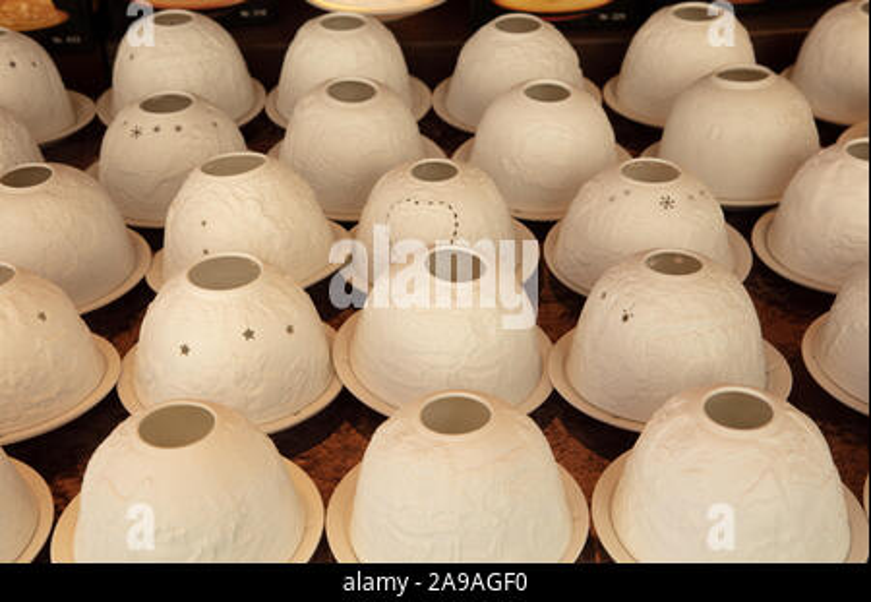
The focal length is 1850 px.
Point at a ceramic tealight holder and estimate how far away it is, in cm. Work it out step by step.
Location: (190, 494)
Edge pixels: (66, 508), (316, 492)
Apparent size = √((316 − 66)² + (508 − 492)²) = 251 px
Real size ≈ 11.3 cm
Distance from the camera = focal length × real size ÷ apparent size = 1850 × 11.3 ÷ 251 = 83.3 cm
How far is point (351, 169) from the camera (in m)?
1.14
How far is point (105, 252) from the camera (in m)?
1.06
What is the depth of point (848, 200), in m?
1.01
